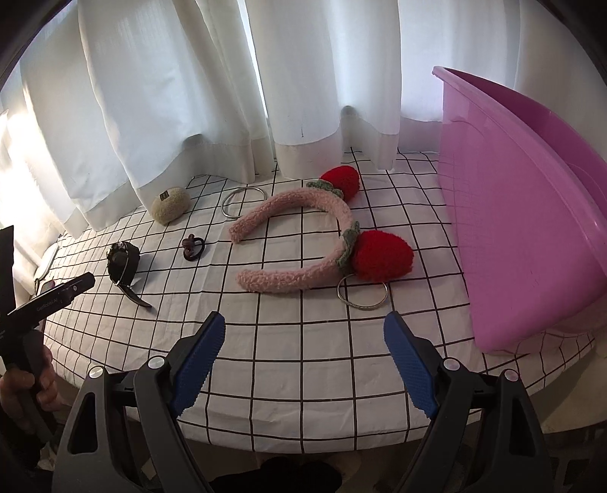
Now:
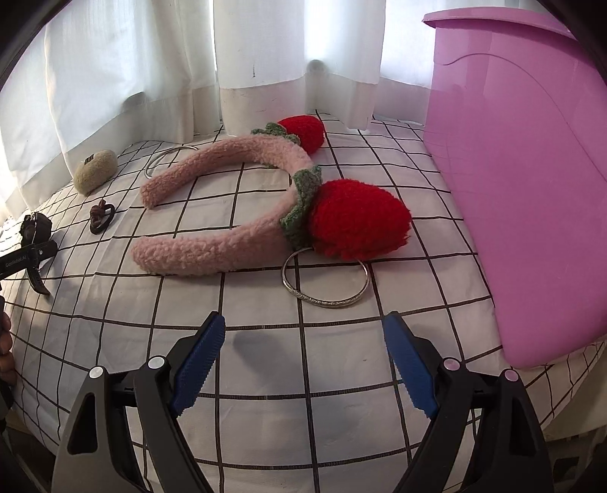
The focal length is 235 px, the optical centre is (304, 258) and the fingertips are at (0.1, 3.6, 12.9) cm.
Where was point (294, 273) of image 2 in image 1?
[344, 290]
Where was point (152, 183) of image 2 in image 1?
[237, 226]
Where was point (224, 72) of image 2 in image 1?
[278, 131]
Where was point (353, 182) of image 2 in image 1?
[378, 234]
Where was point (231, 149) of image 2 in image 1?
[293, 198]
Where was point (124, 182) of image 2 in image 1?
[203, 217]
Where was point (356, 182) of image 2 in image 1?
[380, 233]
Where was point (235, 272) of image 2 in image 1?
[308, 289]
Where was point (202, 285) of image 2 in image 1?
[287, 298]
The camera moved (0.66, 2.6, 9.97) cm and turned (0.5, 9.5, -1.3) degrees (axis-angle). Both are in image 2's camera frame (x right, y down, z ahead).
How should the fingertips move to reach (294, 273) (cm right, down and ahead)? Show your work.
Same point in image 1: (344, 290)
Lens distortion: small
Without the rotation = (344, 290) rotated by (-0.5, -9.5, 1.3) degrees = (304, 292)
Parallax in y = 292 - 273 = 19 px
Pixels from centre = 292 - 258 = 34 px
Depth = (focal length × move down - pixels from centre × move ahead) / parallax = (235 × 2.6 - 34 × 9.97) / 19 = (611 - 338.98) / 19 = 272.02 / 19 = 14.3 cm
Right of the camera = (x - centre x) × depth / focal length = (294 - 304) × 14.3 / 235 = -0.6 cm
Down from the camera = (y - centre y) × depth / focal length = (273 - 258) × 14.3 / 235 = 0.9 cm
From the fingertips = (right, down, depth) - fingertips = (-0.6, 0.9, 14.3) - (0.1, 3.6, 12.9) = (-0.7, -2.7, 1.4) cm
Between the fingers? no
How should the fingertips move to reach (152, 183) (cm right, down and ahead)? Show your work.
Same point in image 1: (237, 226)
Lens distortion: too large to triangulate
Depth ≈ 17.0 cm
Right of the camera ≈ -13.7 cm
Down from the camera ≈ -6.7 cm
From the fingertips = (right, down, depth) - fingertips = (-13.7, -6.7, 17.0) - (0.1, 3.6, 12.9) = (-13.8, -10.3, 4.1) cm
Between the fingers? no
